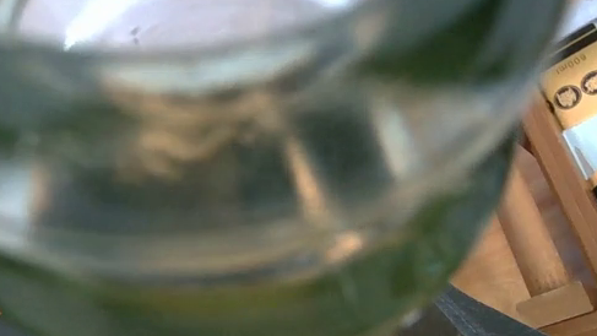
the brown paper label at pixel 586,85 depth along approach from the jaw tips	8 cm
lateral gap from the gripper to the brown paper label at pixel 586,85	right by 12 cm
